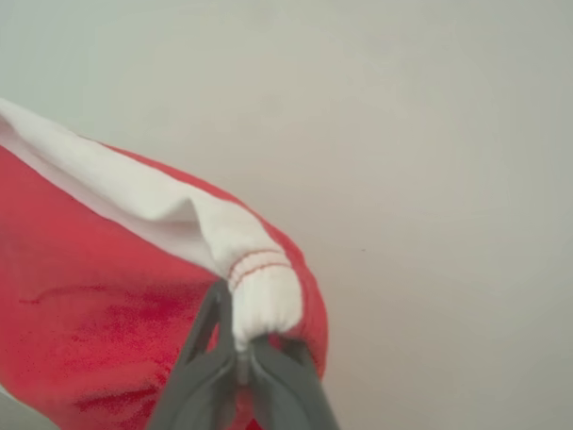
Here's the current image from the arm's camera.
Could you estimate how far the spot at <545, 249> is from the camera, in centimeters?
30.0 centimeters
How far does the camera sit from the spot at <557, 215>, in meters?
0.294 meters
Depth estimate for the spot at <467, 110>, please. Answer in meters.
0.312 meters
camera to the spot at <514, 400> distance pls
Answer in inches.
12.7 inches
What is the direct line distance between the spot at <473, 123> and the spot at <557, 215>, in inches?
3.0 inches
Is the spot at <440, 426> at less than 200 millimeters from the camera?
No
